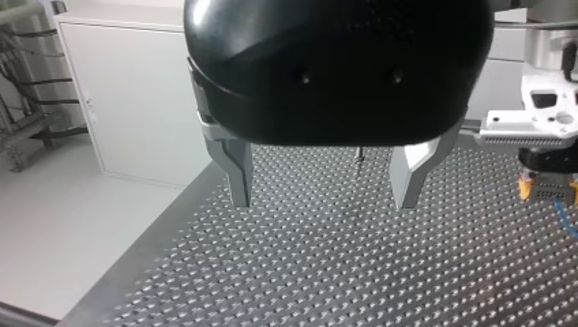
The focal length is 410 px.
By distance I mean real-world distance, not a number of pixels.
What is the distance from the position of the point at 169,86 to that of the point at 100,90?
347mm

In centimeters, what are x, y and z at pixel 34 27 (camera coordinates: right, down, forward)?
(-122.1, -70.1, 195.4)

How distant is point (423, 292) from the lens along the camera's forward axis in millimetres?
493

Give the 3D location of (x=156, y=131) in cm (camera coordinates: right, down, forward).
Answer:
(-57.4, -18.7, 173.0)

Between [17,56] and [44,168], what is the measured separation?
0.546 meters

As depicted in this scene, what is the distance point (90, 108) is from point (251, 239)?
4.944 feet

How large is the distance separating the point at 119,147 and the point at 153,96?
364 mm

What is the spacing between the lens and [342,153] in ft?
2.532

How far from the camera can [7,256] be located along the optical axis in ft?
5.060

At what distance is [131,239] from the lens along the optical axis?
1615 millimetres

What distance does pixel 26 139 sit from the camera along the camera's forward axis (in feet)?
6.923

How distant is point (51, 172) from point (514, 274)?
2.087 m

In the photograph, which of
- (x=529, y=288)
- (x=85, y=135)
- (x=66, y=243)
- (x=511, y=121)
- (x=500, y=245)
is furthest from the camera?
(x=85, y=135)

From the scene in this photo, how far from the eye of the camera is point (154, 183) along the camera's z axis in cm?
189.6

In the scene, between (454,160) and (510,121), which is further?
(454,160)

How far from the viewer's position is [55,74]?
207.2 centimetres

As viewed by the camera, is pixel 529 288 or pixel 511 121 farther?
pixel 529 288

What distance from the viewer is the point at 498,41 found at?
1179 millimetres

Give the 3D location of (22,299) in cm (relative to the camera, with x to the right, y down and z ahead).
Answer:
(-90.5, 41.0, 138.2)

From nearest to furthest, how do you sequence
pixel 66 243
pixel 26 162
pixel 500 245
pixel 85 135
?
pixel 500 245
pixel 66 243
pixel 26 162
pixel 85 135

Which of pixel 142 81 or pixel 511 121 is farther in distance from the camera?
pixel 142 81

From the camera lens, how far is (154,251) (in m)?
0.550
